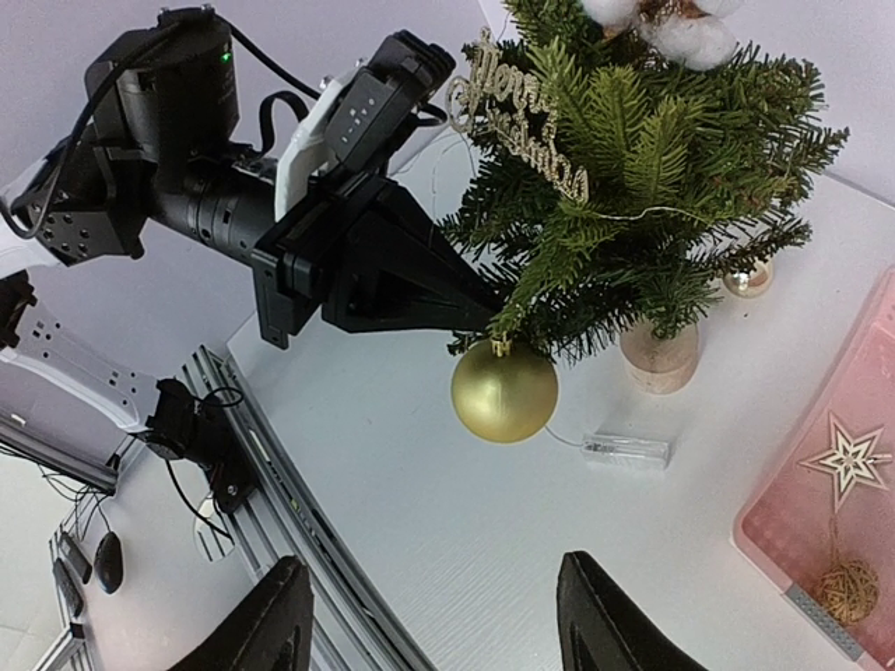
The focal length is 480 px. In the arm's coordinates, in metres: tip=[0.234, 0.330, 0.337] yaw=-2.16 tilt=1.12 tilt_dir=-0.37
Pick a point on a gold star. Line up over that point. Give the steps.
Gold star: at (849, 460)
Where the gripper would land: (601, 606)
Error right in the image ~ 0.245 m
Error up in the image ~ 0.069 m
Image right, in the arm's axes = (cos(yaw), sin(yaw)) = (cos(-2.16), sin(-2.16)) = (-0.556, -0.831)
Image up, in the arm's axes = (-sin(yaw), cos(yaw)) = (0.831, -0.556)
Move = error right * image right + error up * image up = 0.245 * (-0.556, -0.831) + 0.069 * (0.831, -0.556) = (-0.079, -0.242) m
Target = tip + move = (0.234, 0.330) + (-0.079, -0.242) = (0.155, 0.088) m
Distance to move = sqrt((-0.079)**2 + (-0.242)**2) = 0.255 m
Lined up to begin with (within 0.02 m)? 0.255 >= 0.02, so no
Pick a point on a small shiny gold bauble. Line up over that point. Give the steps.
Small shiny gold bauble: at (505, 394)
Where the gripper would land: (601, 606)
Error right in the image ~ -0.008 m
Error up in the image ~ 0.099 m
Image right, in the arm's axes = (cos(yaw), sin(yaw)) = (cos(-2.16), sin(-2.16)) = (-0.556, -0.831)
Image up, in the arm's axes = (-sin(yaw), cos(yaw)) = (0.831, -0.556)
Move = error right * image right + error up * image up = -0.008 * (-0.556, -0.831) + 0.099 * (0.831, -0.556) = (0.087, -0.048) m
Target = tip + move = (0.234, 0.330) + (0.087, -0.048) = (0.321, 0.282) m
Distance to move = sqrt(0.087**2 + (-0.048)**2) = 0.099 m
Lined up to begin with (within 0.02 m)? 0.099 >= 0.02, so no
